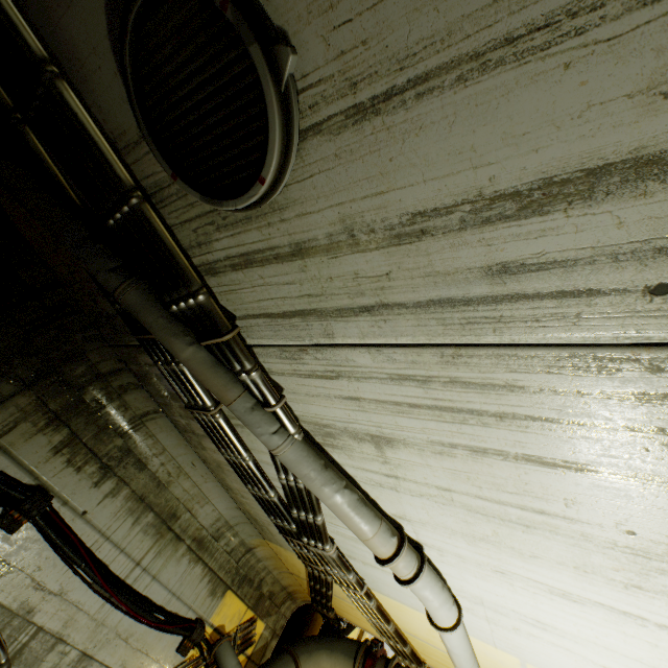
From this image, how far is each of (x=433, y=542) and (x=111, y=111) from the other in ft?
11.5

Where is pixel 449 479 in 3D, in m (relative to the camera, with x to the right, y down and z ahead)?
(0.73, 0.92, 2.10)

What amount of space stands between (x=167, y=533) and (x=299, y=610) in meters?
3.81

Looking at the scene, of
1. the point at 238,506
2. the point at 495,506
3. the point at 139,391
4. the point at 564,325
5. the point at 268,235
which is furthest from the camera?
the point at 238,506

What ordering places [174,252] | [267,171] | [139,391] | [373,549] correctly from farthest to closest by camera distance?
[139,391], [373,549], [174,252], [267,171]

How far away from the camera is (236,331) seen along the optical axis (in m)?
2.12

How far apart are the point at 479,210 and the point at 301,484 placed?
2.60m

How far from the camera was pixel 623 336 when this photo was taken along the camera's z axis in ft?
3.81

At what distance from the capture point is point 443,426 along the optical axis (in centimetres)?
185

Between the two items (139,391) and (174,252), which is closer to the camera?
(174,252)

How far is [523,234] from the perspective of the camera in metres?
1.12

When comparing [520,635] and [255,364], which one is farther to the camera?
[520,635]

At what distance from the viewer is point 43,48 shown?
1.54 metres

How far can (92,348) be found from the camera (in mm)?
3572

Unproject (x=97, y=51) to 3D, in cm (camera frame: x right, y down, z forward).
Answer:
(-106, -126, 149)

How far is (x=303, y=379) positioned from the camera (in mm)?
2219

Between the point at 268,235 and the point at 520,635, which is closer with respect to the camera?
the point at 268,235

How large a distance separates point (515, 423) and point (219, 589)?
17.9 feet

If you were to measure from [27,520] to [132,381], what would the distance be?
5.01 feet

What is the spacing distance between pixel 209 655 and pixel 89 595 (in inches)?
88.6

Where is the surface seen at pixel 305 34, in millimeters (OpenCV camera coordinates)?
(-93, -973, 1087)

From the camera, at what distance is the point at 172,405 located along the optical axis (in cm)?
368

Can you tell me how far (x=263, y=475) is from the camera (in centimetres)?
345
